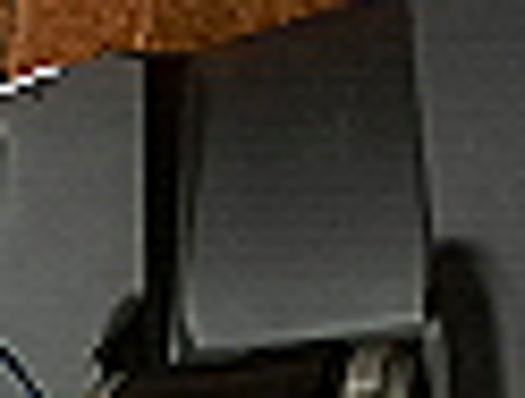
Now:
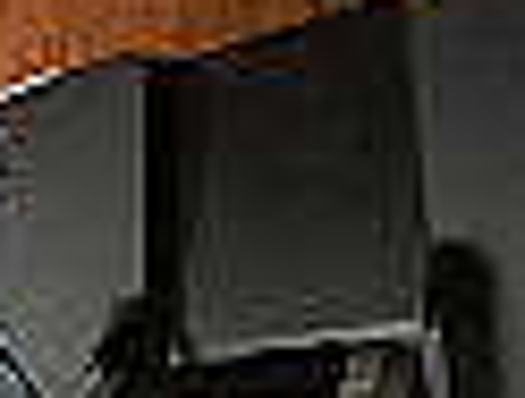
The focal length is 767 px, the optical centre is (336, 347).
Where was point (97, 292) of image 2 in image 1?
[96, 290]
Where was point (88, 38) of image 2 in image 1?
[88, 31]
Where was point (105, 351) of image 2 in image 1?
[105, 350]
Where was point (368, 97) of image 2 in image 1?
[369, 94]
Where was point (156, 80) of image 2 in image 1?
[156, 73]
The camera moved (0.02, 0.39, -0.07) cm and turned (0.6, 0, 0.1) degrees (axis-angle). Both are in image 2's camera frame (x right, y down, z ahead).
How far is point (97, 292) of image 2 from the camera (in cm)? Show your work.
In image 1: (96, 290)
Lens distortion: small
Without the rotation = (96, 290) rotated by (-0.6, 0, -0.1) degrees = (96, 298)
Parallax in y = 298 − 292 = 6 px, too small to triangulate
Depth ≈ 50.1 cm
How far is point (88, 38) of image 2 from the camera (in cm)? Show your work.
In image 1: (88, 31)
Lens distortion: small
Without the rotation = (88, 31) rotated by (-0.6, 0, -0.1) degrees = (89, 41)
Parallax in y = 41 − 38 = 3 px, too small to triangulate
Depth ≈ 88.9 cm
